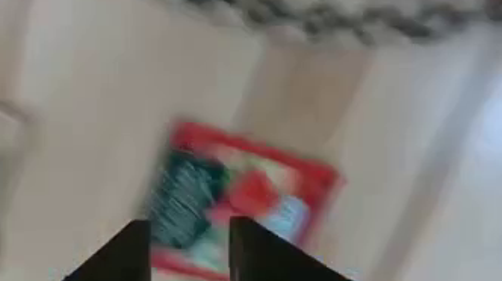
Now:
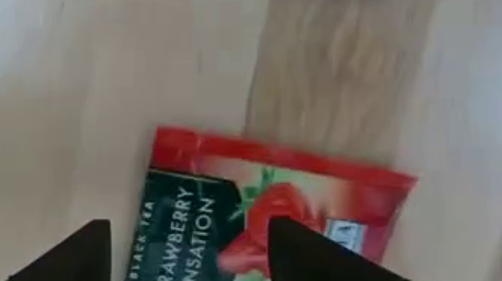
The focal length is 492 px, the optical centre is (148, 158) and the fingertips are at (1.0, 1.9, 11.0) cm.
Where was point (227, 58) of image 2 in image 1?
[230, 77]
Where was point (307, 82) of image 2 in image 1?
[281, 99]
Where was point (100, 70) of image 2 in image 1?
[144, 74]
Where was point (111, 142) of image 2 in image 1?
[141, 122]
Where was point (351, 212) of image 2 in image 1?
[298, 193]
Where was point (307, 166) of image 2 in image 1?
[273, 158]
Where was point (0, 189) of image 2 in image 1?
[64, 149]
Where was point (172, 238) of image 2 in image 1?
[177, 196]
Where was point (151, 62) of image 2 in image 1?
[179, 74]
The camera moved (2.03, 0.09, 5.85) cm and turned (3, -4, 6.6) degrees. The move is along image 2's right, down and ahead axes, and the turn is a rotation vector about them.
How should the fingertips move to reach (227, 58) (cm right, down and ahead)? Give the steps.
Same point in image 1: (230, 77)
Lens distortion: small
Without the rotation = (230, 77) rotated by (-3, 4, -6.6) degrees = (256, 91)
Parallax in y = 91 − 58 = 33 px
Pixels from centre = 91 − 158 = -67 px
Depth = (focal length × move down − pixels from centre × move ahead) / parallax = (492 × 0.09 − (-67) × 5.85) / 33 = (44.28 − (-391.95)) / 33 = 436.23 / 33 = 13.2 cm
Right of the camera = (x − centre x) × depth / focal length = (227 − 148) × 13.2 / 492 = 2.1 cm
Down from the camera = (y − centre y) × depth / focal length = (58 − 158) × 13.2 / 492 = -2.7 cm
Offset = (right, down, depth) − fingertips = (2.1, -2.7, 13.2) − (1.0, 1.9, 11.0) = (1.1, -4.6, 2.2) cm
Would the fingertips close on that exact spot? no
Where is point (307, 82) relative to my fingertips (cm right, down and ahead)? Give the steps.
Same point in image 1: (281, 99)
Lens distortion: small
Without the rotation = (281, 99) rotated by (-3, 4, -6.6) degrees = (311, 107)
Parallax in y = 107 − 82 = 25 px
Pixels from centre = 107 − 158 = -51 px
Depth = (focal length × move down − pixels from centre × move ahead) / parallax = (492 × 0.09 − (-51) × 5.85) / 25 = (44.28 − (-298.35)) / 25 = 342.63 / 25 = 13.7 cm
Right of the camera = (x − centre x) × depth / focal length = (307 − 148) × 13.7 / 492 = 4.4 cm
Down from the camera = (y − centre y) × depth / focal length = (82 − 158) × 13.7 / 492 = -2.1 cm
Offset = (right, down, depth) − fingertips = (4.4, -2.1, 13.7) − (1.0, 1.9, 11.0) = (3.4, -4.0, 2.7) cm
Would the fingertips close on that exact spot? no
